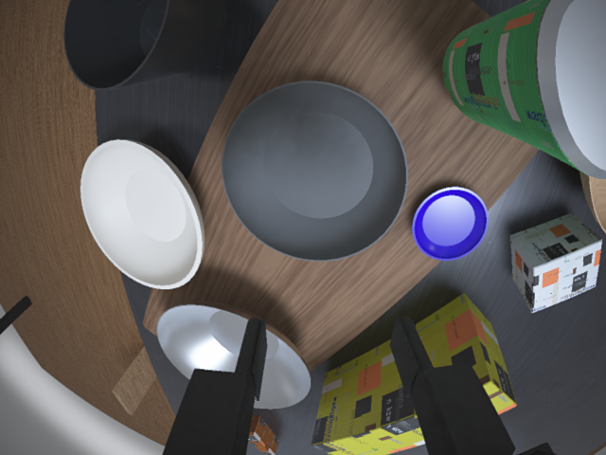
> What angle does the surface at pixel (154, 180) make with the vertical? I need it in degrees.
90 deg
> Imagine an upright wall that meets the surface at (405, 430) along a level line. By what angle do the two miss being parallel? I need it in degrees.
90 deg
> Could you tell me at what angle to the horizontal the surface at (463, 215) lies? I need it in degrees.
0 deg
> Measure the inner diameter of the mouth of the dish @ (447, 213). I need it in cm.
5.6 cm
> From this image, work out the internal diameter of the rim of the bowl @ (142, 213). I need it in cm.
13.0 cm
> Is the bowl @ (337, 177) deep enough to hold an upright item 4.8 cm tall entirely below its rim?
no
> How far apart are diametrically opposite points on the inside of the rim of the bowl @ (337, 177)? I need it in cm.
11.6 cm
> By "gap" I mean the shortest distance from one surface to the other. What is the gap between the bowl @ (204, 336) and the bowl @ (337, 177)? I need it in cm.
6.4 cm
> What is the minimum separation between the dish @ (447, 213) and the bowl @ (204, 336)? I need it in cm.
13.0 cm
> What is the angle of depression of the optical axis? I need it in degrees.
60 deg
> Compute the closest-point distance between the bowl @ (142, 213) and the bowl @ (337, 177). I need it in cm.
2.5 cm
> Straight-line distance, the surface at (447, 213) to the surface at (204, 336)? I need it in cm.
28.1 cm
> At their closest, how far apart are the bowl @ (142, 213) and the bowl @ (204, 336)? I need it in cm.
1.6 cm
